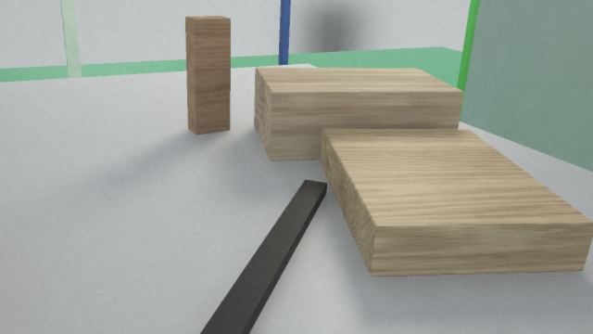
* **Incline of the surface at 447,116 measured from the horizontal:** 90 degrees
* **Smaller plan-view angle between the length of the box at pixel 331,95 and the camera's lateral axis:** 12 degrees
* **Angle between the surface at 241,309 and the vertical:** 90 degrees
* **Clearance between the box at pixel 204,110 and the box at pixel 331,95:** 0.024 m
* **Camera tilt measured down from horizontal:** 22 degrees
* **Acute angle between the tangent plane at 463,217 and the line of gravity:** 90 degrees
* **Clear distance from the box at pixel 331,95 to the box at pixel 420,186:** 0.009 m
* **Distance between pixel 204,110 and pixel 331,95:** 0.125 m
